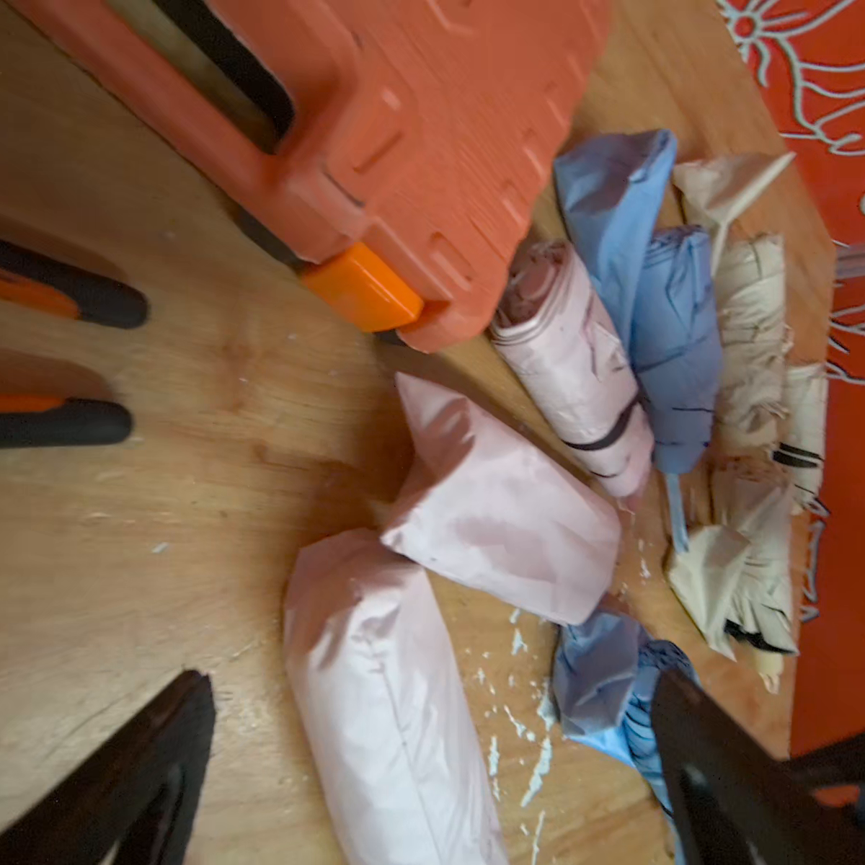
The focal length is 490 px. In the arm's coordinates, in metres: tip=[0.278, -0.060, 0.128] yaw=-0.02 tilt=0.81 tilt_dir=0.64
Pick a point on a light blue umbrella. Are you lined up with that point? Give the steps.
Light blue umbrella: pixel (651, 268)
Spot straight below the gripper: (239, 561)
Error right in the picture ≈ 0.246 m
Error up in the picture ≈ 0.139 m
Picture right, in the arm's axes = (cos(yaw), sin(yaw)) = (cos(-0.02), sin(-0.02)) = (1.000, -0.020)
Picture up, in the arm's axes = (-sin(yaw), cos(yaw)) = (0.020, 1.000)
Move = error right × picture right + error up × picture up = 0.246 × (1.000, -0.020) + 0.139 × (0.020, 1.000) = (0.249, 0.134) m
New position = tip + move = (0.278, -0.060) + (0.249, 0.134) = (0.527, 0.074) m
Distance to move = √(0.249² + 0.134²) = 0.283 m
Lined up (within 0.02 m)? 0.283 ≥ 0.02, so no
